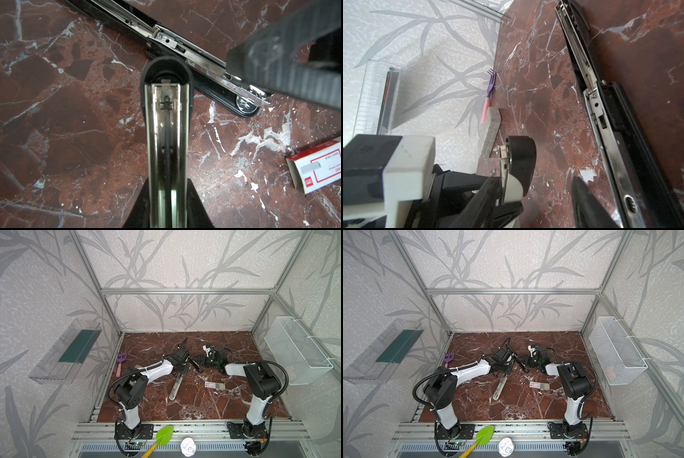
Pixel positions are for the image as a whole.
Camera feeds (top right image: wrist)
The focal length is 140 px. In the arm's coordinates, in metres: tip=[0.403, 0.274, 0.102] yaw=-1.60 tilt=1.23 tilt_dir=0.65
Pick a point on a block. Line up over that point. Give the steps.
Block: pixel (490, 131)
Spot straight below the gripper: (612, 175)
Error right in the image ≈ -0.353 m
Error up in the image ≈ 0.088 m
Image right, in the arm's axes = (cos(yaw), sin(yaw)) = (cos(-1.60), sin(-1.60)) = (-0.029, -1.000)
Image up, in the arm's axes = (-sin(yaw), cos(yaw)) = (1.000, -0.029)
Move = error right · image right + error up · image up = -0.353 · (-0.029, -1.000) + 0.088 · (1.000, -0.029) = (0.098, 0.350) m
Goal = tip + move = (0.403, 0.274) + (0.098, 0.350) = (0.501, 0.624) m
Distance to move = √(0.098² + 0.350²) = 0.363 m
Lined up before the move (within 0.02 m)? 0.363 ≥ 0.02, so no
